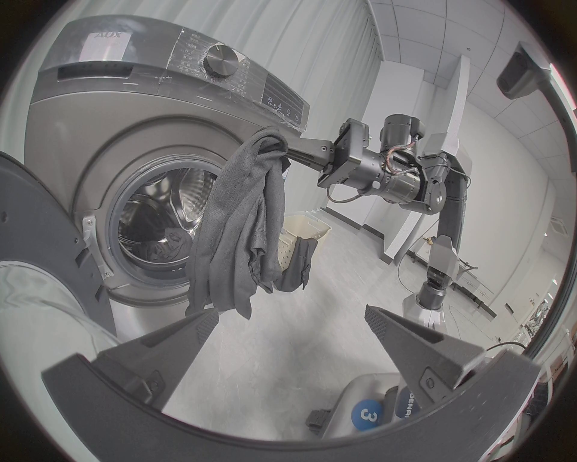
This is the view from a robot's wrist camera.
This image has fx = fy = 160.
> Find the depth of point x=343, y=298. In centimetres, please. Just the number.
97.0
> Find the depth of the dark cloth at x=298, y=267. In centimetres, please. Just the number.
74.3
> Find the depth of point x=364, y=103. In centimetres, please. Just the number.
175.5
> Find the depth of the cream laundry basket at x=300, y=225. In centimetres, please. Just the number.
112.5
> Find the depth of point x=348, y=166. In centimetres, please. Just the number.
15.3
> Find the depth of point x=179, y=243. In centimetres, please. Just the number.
48.6
